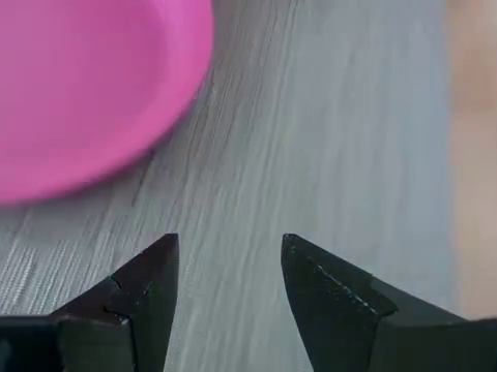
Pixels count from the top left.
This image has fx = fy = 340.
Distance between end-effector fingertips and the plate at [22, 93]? I estimate 13.5 cm.
